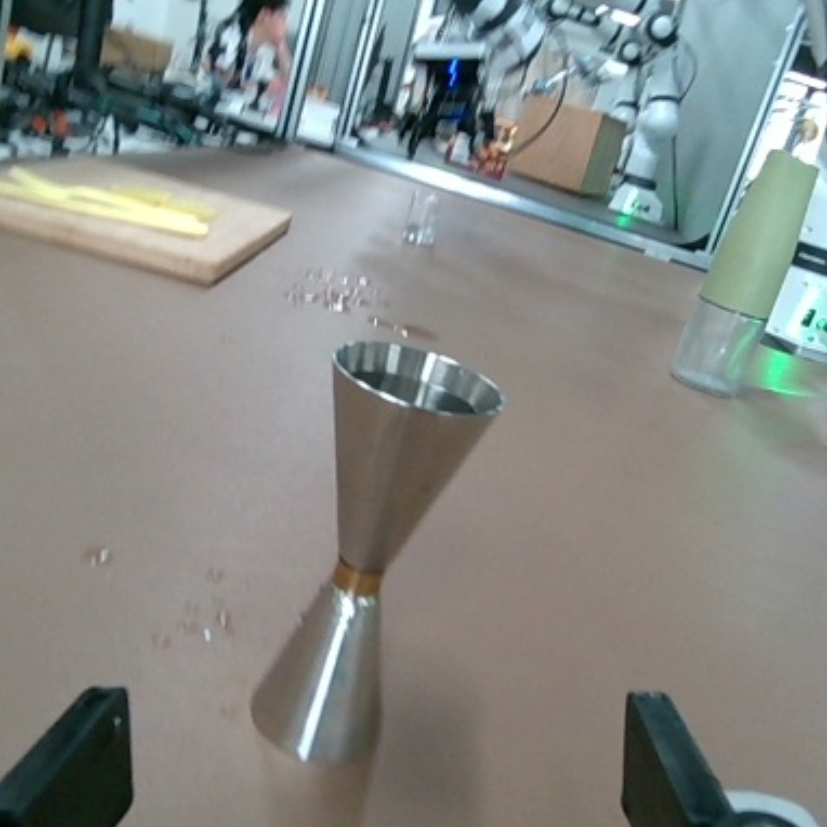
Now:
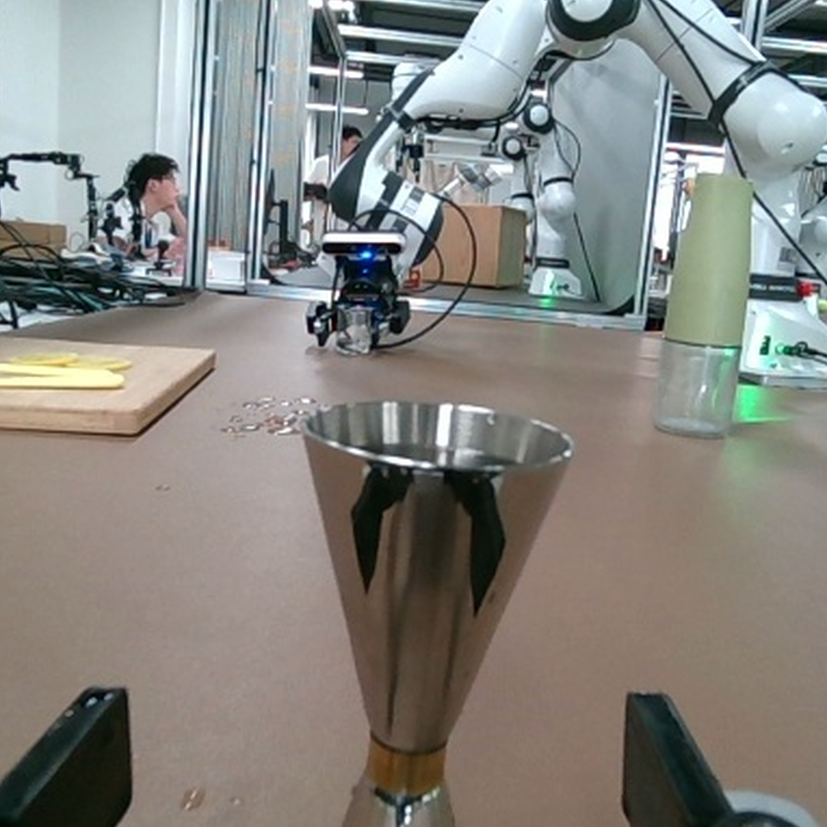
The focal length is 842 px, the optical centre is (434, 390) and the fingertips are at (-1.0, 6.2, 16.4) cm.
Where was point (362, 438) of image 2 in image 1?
[371, 365]
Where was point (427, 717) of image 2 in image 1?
[374, 545]
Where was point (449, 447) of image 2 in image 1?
[428, 382]
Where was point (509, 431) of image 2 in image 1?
[469, 382]
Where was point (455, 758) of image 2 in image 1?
[392, 585]
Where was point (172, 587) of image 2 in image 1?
[221, 424]
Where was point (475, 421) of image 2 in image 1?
[449, 369]
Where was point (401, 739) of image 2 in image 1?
[355, 554]
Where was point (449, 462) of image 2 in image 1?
[424, 395]
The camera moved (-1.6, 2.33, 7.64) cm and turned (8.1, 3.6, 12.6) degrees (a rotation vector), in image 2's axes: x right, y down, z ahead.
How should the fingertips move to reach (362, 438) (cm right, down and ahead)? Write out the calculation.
Same point in image 1: (371, 365)
Lens distortion: small
Without the rotation = (371, 365) rotated by (-8.1, -3.6, -12.6) degrees = (326, 504)
Shift in y = 504 − 438 = 66 px
Pixels from centre = 504 − 390 = 114 px
Depth = (focal length × move down − pixels from centre × move ahead) ÷ shift = (842 × 2.33 − 114 × 7.64) ÷ 66 = (1961.86 − 870.96) ÷ 66 = 1090.9 ÷ 66 = 16.5 cm
Right of the camera = (x − centre x) × depth ÷ focal length = (362 − 434) × 16.5 ÷ 842 = -1.4 cm
Down from the camera = (y − centre y) × depth ÷ focal length = (438 − 390) × 16.5 ÷ 842 = 0.9 cm
From the fingertips = (right, down, depth) − fingertips = (-1.4, 0.9, 16.5) − (-1.0, 6.2, 16.4) = (-0.4, -5.3, 0.1) cm
Would the fingertips close on that exact spot? no
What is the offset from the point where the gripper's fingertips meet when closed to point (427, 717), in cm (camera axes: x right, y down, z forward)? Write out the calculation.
Same point in image 1: (374, 545)
Lens distortion: small
Without the rotation = (374, 545) rotated by (-8.1, -3.6, -12.6) degrees = (368, 688)
Shift in x = 368 − 427 = -59 px
Pixels from centre = 368 − 434 = -66 px
Depth = (focal length × move right − pixels from centre × move ahead) ÷ shift = (842 × (-1.6) − (-66) × 7.64) ÷ (-59) = (-1347.2 − (-504.24)) ÷ (-59) = -842.96 ÷ (-59) = 14.3 cm
Right of the camera = (x − centre x) × depth ÷ focal length = (427 − 434) × 14.3 ÷ 842 = -0.1 cm
Down from the camera = (y − centre y) × depth ÷ focal length = (717 − 390) × 14.3 ÷ 842 = 5.6 cm
From the fingertips = (right, down, depth) − fingertips = (-0.1, 5.6, 14.3) − (-1.0, 6.2, 16.4) = (0.9, -0.6, -2.1) cm
Would the fingertips close on that exact spot? yes
